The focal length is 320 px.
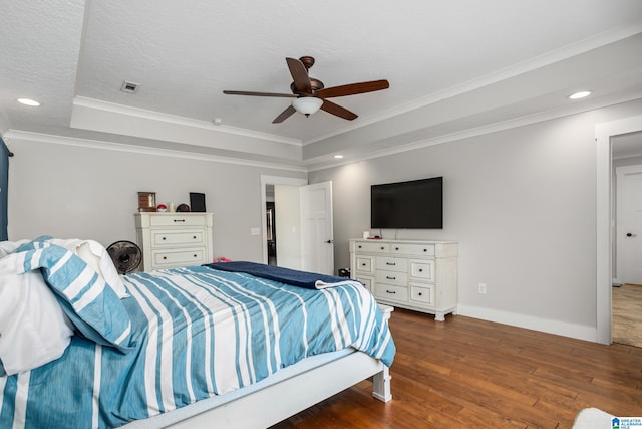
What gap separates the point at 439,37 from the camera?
2.26m

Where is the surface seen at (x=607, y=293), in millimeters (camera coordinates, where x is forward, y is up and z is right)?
(2789, -697, 2518)

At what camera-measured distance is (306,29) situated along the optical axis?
2.12 m

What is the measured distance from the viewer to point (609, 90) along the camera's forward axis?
2.54 metres

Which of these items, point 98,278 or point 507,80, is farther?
point 507,80

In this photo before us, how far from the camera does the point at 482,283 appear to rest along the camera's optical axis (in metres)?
3.61

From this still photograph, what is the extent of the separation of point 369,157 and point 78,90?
11.5 ft

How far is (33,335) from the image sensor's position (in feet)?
3.43

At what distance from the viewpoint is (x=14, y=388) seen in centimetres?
105

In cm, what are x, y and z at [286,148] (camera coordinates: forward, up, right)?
(484, 101, -53)

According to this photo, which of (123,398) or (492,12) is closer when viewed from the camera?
(123,398)

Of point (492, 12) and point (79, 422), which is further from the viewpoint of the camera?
point (492, 12)

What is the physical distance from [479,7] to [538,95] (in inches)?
42.9

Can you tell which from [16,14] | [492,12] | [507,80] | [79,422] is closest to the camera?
[79,422]

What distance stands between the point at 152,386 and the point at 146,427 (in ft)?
0.59

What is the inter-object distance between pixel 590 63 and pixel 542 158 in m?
1.00

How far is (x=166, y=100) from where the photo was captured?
326 centimetres

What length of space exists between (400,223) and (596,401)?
2.62 m

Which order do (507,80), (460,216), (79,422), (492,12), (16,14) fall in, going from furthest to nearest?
(460,216) → (507,80) → (492,12) → (16,14) → (79,422)

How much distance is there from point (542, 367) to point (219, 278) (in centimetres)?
252

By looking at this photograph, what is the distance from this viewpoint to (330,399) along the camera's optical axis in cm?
206

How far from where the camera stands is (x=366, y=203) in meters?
4.83

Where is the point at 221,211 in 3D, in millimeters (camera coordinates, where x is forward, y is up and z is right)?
(4641, 44, -1460)
